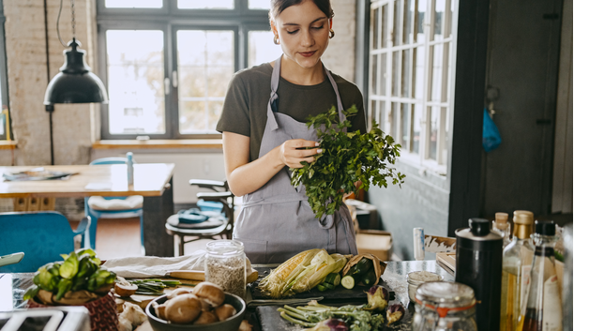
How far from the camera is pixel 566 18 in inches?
155

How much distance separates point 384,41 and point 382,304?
160 inches

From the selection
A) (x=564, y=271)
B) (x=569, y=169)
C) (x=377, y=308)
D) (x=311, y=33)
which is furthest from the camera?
(x=569, y=169)

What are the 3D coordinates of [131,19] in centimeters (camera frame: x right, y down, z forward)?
(-189, -170, 601)

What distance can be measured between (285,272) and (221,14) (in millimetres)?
5180

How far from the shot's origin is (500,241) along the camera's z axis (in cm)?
107

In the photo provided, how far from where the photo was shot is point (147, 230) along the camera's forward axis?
3.78 m

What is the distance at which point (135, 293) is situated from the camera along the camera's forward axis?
141cm

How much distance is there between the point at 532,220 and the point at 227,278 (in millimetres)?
717

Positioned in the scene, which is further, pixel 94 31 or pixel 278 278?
pixel 94 31

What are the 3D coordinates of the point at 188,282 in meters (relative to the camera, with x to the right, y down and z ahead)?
(-0.30, 0.33, 1.47)

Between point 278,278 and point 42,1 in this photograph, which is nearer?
point 278,278

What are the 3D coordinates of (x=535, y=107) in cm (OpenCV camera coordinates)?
(182, -44, 405)

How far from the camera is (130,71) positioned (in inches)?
240

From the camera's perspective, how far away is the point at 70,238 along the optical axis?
9.15ft

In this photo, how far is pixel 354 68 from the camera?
587 cm

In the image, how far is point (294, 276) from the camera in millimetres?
1430

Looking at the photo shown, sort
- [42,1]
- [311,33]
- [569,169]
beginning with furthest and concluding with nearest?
[42,1]
[569,169]
[311,33]

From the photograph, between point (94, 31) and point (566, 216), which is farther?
point (94, 31)

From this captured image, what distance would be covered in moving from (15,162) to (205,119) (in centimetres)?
222

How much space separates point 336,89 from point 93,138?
4.66 meters

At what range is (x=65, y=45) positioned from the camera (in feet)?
18.5

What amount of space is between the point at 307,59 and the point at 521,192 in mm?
2915
